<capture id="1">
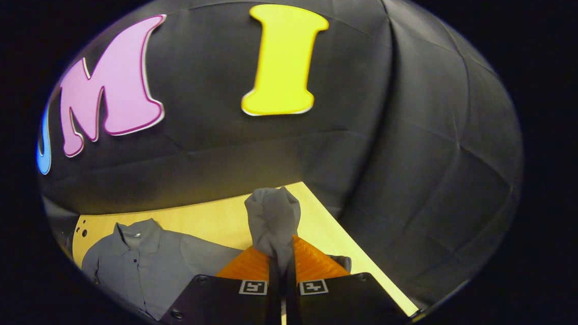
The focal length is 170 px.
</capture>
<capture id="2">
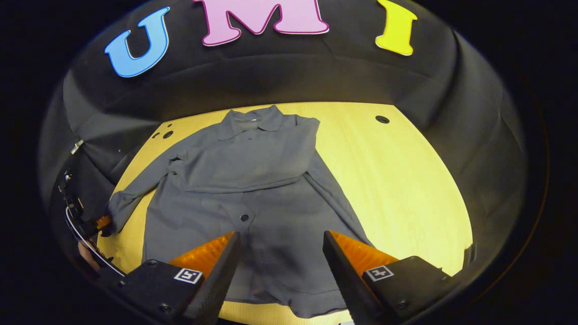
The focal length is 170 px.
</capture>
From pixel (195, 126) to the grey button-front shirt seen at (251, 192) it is 45.7 centimeters.
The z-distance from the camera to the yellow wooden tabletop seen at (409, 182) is 31.7 centimeters.
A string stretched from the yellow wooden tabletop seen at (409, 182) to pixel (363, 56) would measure 44.9 centimeters.
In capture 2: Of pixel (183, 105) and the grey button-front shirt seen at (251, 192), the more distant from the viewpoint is pixel (183, 105).
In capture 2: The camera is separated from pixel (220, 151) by 42.8 centimeters.
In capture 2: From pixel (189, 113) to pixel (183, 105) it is 6.3 centimeters.
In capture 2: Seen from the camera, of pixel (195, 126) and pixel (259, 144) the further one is pixel (195, 126).
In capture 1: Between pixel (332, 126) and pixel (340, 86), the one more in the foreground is pixel (340, 86).
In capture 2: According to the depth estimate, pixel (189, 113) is 59.5 centimeters from the camera.
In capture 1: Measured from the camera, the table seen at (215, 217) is 41.7 centimeters away.
